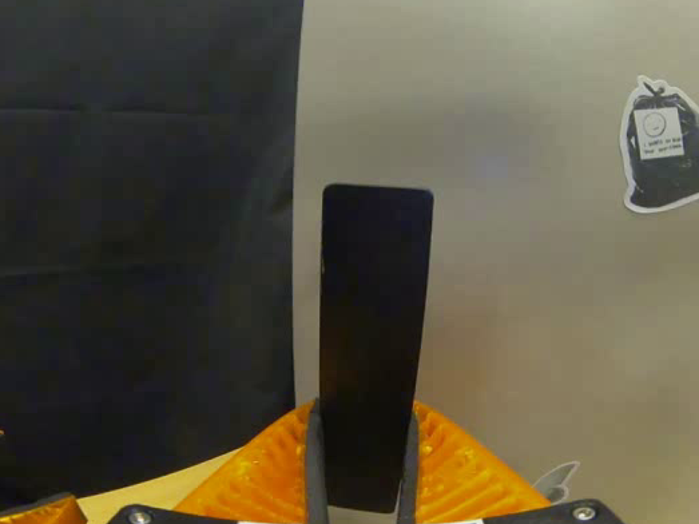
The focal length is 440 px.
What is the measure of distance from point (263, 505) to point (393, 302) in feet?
0.243

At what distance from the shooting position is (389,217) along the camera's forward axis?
11.9 cm

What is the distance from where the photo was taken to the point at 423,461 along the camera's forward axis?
11.2 cm

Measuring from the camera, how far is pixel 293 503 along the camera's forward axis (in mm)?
91

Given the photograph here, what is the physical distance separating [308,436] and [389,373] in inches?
1.37

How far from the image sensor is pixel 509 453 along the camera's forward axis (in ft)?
0.571

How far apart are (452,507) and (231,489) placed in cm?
5.5

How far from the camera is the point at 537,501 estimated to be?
84 millimetres

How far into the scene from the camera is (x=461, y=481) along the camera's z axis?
98mm

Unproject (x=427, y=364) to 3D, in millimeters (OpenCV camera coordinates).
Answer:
(35, 53, 187)

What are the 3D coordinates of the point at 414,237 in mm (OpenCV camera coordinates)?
(18, -8, 119)

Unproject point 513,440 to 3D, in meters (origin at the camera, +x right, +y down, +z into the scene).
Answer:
(0.074, 0.095, 0.172)

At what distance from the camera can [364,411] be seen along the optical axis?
134 mm

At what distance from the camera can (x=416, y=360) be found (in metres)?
0.128

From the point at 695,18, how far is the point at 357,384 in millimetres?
202

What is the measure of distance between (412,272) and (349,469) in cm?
8.7

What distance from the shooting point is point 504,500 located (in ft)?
0.285
